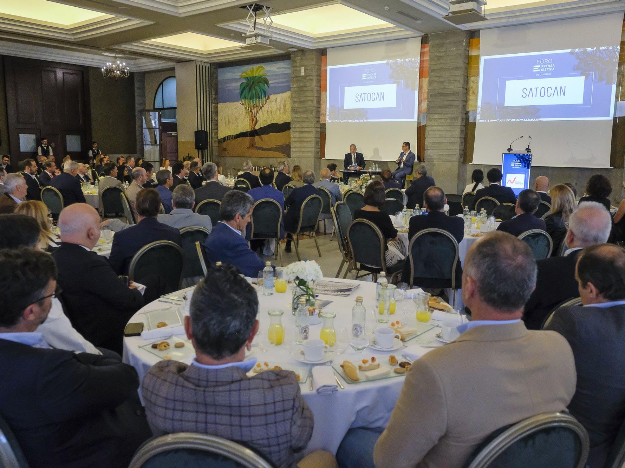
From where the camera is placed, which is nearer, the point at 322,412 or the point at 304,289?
the point at 322,412

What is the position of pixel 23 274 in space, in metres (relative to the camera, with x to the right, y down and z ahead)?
(-0.94, 0.13, 1.62)

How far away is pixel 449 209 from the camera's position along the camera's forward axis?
9677 mm

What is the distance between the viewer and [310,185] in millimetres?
7786

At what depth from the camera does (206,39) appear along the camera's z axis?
15747 millimetres

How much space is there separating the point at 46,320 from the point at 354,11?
1214 centimetres

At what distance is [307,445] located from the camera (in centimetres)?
182

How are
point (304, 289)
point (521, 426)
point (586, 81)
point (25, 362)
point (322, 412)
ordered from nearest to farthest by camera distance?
1. point (521, 426)
2. point (25, 362)
3. point (322, 412)
4. point (304, 289)
5. point (586, 81)

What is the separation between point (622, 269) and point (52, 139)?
61.3ft

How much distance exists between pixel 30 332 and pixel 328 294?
175 cm

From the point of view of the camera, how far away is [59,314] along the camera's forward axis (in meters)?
2.20

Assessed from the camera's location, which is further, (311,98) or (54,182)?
(311,98)

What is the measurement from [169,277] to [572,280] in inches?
106

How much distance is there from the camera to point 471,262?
5.17ft

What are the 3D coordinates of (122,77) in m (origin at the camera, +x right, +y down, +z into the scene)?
(-7.13, -5.89, 18.64)

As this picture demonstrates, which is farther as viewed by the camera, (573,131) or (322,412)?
(573,131)

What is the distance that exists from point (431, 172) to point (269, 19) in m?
5.42

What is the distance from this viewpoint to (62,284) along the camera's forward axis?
2.68 metres

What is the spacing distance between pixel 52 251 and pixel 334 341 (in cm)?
214

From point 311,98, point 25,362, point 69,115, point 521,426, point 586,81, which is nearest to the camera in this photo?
point 521,426

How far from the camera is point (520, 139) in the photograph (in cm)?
1109

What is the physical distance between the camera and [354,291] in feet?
10.3

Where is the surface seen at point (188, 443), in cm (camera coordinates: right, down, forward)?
(-31, 52, 123)
